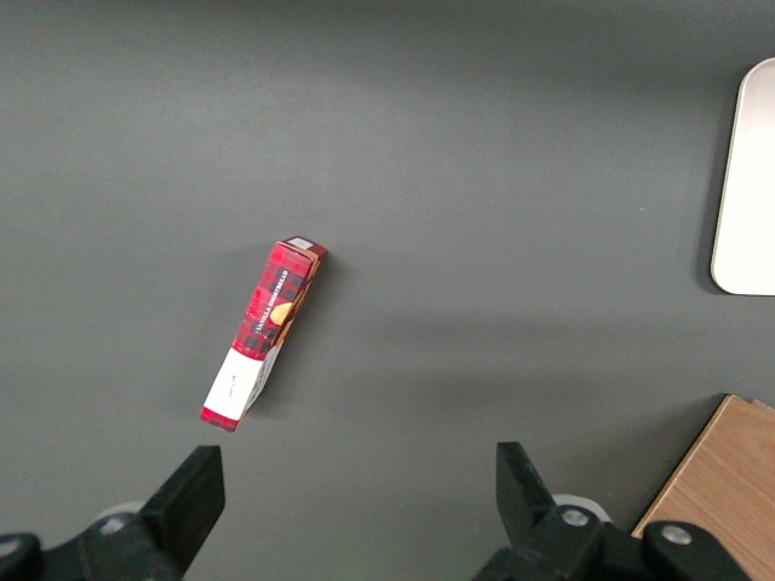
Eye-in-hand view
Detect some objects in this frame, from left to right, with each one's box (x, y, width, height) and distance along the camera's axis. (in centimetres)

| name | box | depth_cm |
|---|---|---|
| red plaid box | [200, 236, 127, 195] | 47.0 |
| brown wooden board | [633, 396, 142, 185] | 54.2 |
| white tray | [712, 58, 63, 237] | 55.5 |

